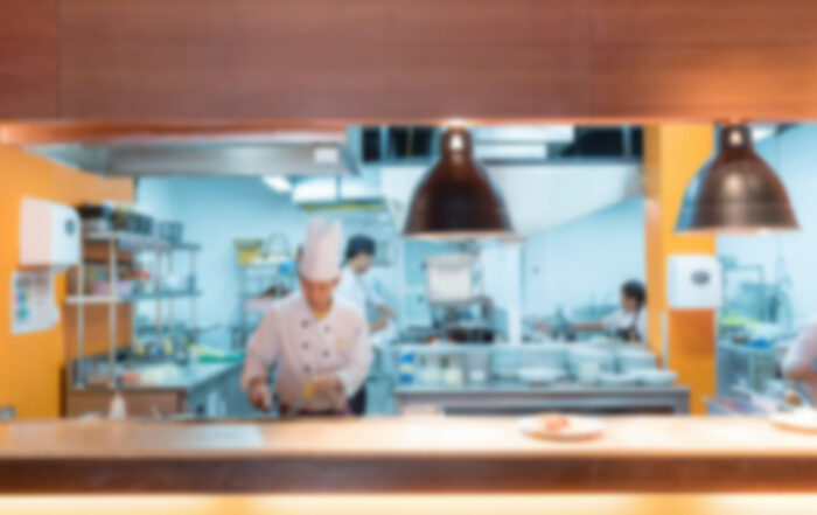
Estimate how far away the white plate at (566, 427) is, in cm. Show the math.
Opposite edges: (519, 427), (604, 427)
Actual span ≈ 25.9 cm
Span in the image = 604 - 519 = 85 px
Focal length ≈ 680 px
Distance = focal length × actual span / span in the image = 680 × 25.9 / 85 = 207.2 cm
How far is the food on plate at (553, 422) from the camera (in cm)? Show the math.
Opposite edges: (540, 422), (570, 422)
Actual span ≈ 9.4 cm
Span in the image = 570 - 540 = 30 px
Distance = focal length × actual span / span in the image = 680 × 9.4 / 30 = 213.1 cm
